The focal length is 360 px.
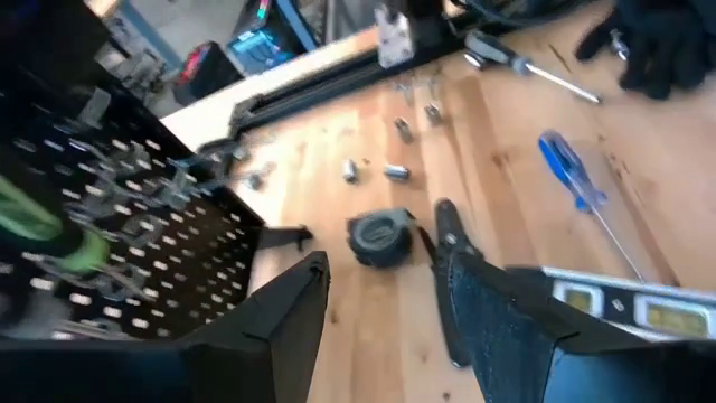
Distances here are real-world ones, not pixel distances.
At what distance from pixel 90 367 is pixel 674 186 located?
15.58 inches

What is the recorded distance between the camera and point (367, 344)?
13.32 inches

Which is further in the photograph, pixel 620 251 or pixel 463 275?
pixel 620 251

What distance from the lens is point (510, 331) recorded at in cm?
7.2

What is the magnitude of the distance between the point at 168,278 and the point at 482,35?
473mm

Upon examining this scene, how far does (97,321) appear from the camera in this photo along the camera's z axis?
0.806 ft

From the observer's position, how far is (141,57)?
371.0 cm

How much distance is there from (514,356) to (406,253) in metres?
0.29

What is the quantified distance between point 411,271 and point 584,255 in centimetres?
15.2

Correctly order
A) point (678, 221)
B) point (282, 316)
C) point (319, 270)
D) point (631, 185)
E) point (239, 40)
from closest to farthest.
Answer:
1. point (282, 316)
2. point (319, 270)
3. point (678, 221)
4. point (631, 185)
5. point (239, 40)

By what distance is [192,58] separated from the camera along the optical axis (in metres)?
2.26

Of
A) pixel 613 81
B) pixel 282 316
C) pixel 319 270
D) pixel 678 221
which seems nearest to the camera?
pixel 282 316

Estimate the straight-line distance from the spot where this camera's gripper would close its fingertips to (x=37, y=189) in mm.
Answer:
182

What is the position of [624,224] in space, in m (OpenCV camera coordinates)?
(0.222, 0.017, 0.301)

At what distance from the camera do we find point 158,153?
1.059 ft

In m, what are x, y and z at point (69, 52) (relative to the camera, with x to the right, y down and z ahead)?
(-0.170, -0.089, 0.210)

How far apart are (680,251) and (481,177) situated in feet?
0.57

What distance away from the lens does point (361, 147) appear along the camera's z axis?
1.630ft

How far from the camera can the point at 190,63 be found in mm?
2242

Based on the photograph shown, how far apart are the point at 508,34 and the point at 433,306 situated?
0.40m

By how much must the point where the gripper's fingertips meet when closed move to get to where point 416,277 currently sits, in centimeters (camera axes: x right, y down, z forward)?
(4.5, 5.2, 24.6)

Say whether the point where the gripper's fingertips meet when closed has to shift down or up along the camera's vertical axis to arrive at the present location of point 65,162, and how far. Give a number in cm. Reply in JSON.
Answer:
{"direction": "up", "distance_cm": 4.8}

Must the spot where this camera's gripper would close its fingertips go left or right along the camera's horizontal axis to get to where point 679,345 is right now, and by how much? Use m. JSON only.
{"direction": "right", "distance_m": 0.025}

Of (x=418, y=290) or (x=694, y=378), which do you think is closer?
(x=694, y=378)

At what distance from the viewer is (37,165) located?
0.23 m

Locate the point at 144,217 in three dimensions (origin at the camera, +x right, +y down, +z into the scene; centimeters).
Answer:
(-18.0, 1.1, 30.1)

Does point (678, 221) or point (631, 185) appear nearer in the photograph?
point (678, 221)
